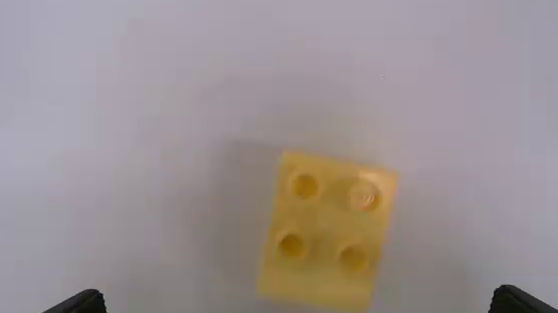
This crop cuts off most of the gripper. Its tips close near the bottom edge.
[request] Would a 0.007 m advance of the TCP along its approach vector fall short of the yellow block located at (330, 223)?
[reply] yes
